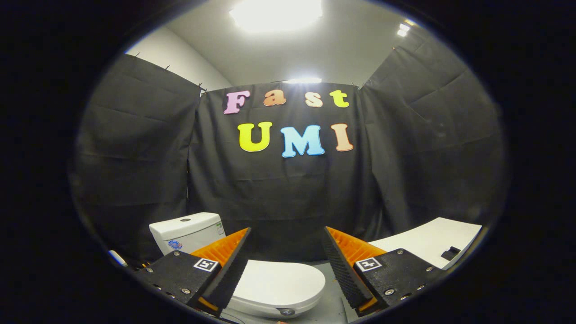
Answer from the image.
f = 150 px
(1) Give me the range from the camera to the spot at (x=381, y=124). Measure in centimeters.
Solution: 98.2 cm
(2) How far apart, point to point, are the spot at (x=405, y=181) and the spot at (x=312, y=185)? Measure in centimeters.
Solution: 67.2 cm
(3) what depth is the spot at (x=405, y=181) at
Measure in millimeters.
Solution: 731 mm
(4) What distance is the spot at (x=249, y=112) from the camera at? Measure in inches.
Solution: 52.0 in
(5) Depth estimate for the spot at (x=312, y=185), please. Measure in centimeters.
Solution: 108.9 cm
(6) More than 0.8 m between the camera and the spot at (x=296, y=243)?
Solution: yes
